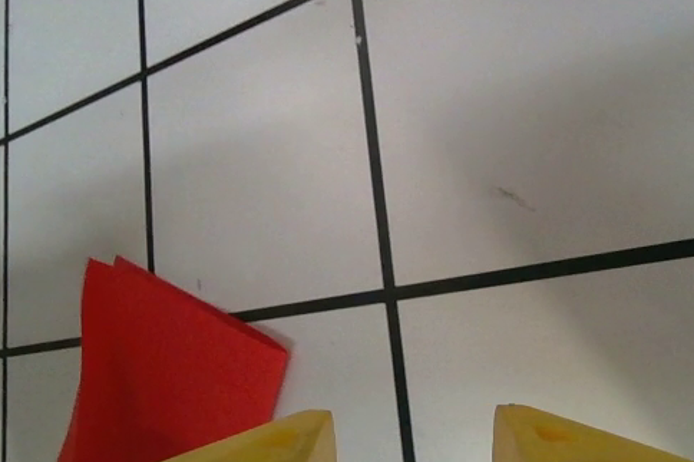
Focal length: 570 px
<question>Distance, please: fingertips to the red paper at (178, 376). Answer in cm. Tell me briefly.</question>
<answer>Close to 13.1 cm.</answer>
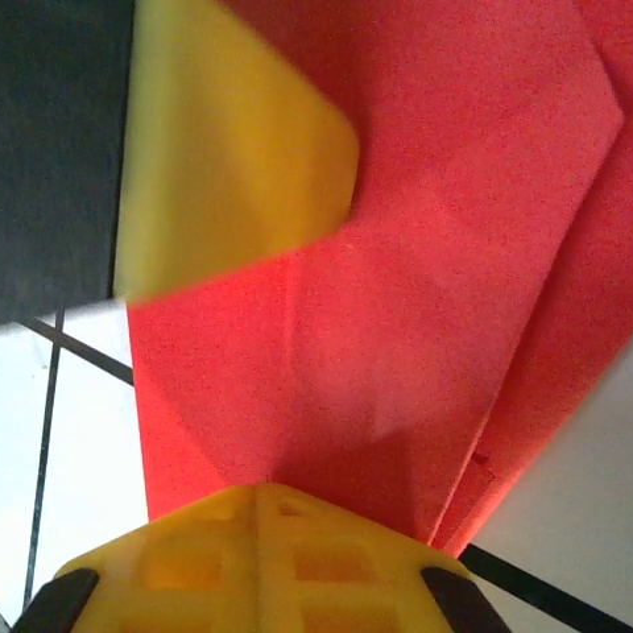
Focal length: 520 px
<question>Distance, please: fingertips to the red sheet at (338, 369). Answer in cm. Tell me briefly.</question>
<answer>Close to 3.2 cm.</answer>
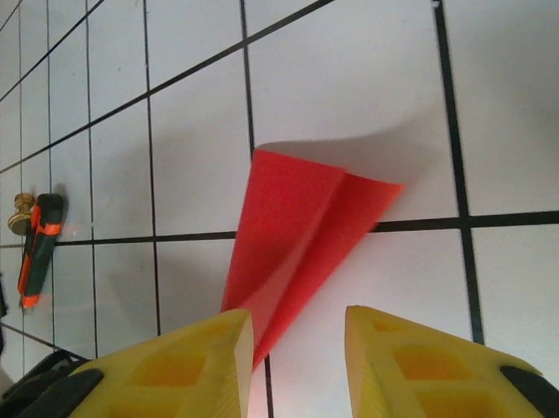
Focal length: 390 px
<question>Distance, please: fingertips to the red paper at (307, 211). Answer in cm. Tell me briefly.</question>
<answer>Close to 8.2 cm.</answer>
